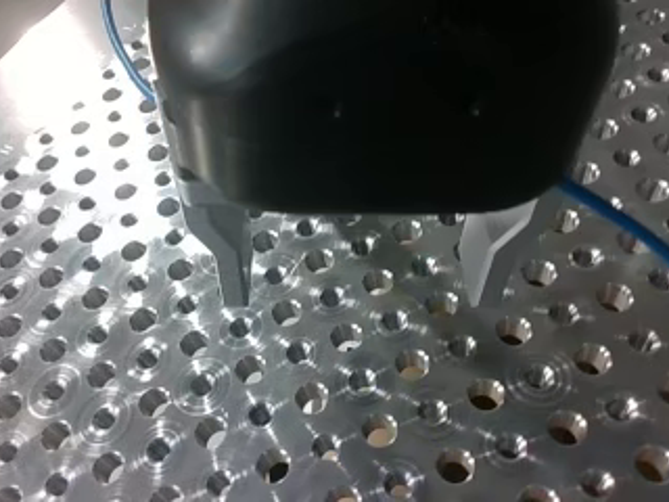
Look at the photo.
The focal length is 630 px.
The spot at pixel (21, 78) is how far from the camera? I'd say 27.7 cm.
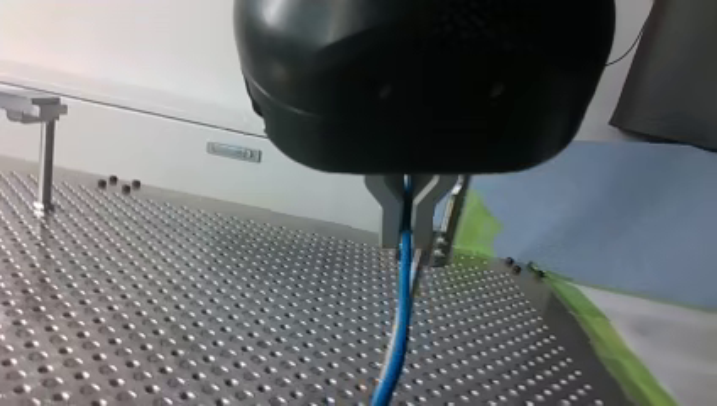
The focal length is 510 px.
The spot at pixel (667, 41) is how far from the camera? I'd say 116.2 cm.
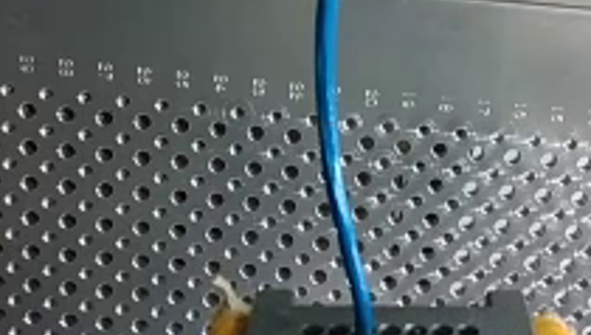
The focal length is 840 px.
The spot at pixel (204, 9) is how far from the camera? I'd say 44.5 cm.
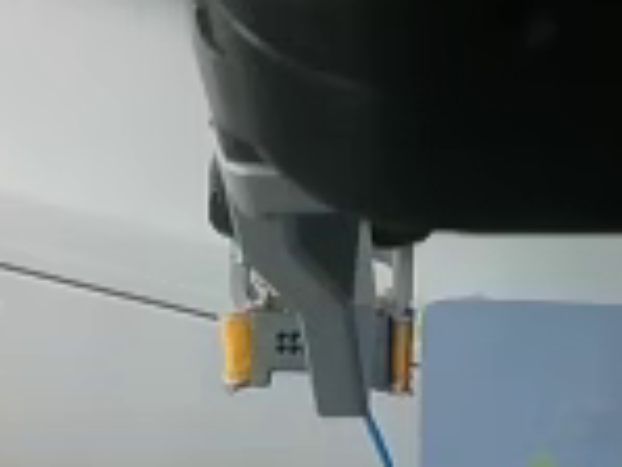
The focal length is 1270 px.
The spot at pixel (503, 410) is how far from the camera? I'd say 98.7 cm.
